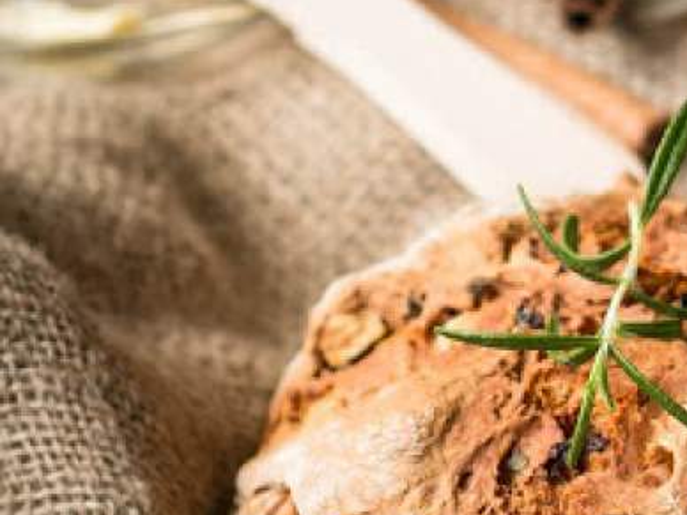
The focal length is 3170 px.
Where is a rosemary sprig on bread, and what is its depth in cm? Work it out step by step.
Position in the image: (622, 294)
Edges: (576, 466), (684, 103)
Span in pixels = √((684 - 576)² + (466 - 103)²) = 379 px
Real span ≈ 7.9 cm
Distance = focal length × real span / span in pixels = 3170 × 7.9 / 379 = 66.1 cm
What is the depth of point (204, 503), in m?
0.707
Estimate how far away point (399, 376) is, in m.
0.681
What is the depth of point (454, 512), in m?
0.656
